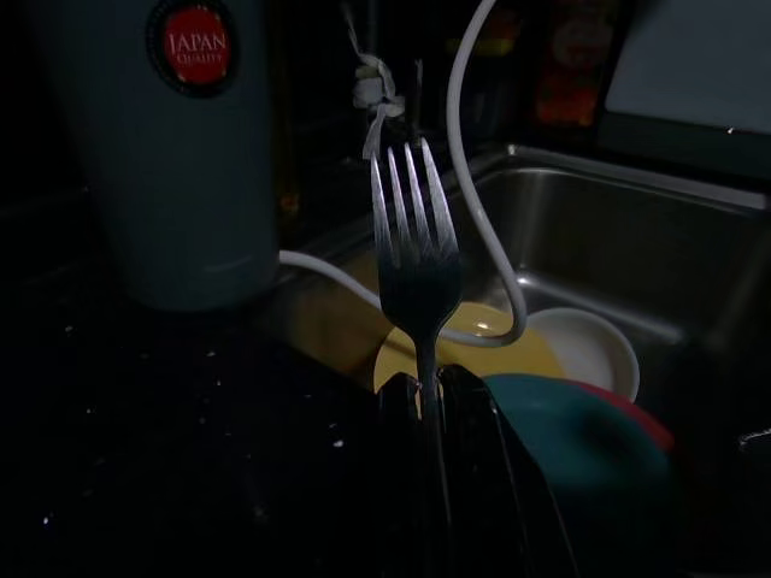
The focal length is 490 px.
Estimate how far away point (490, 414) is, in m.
0.085
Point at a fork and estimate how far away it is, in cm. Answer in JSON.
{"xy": [422, 283], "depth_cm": 12.1}
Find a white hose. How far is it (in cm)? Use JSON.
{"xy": [287, 258], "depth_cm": 38.4}
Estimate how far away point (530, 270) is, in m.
0.682
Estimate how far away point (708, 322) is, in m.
0.591
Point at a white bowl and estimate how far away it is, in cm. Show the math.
Pixel: (595, 354)
Edge pixels: (538, 331), (637, 366)
Apparent size = sqrt((637 - 538)^2 + (366 - 331)^2) = 105 px
Real size ≈ 11.2 cm
Depth = focal length * real size / apparent size = 490 * 11.2 / 105 = 52.3 cm
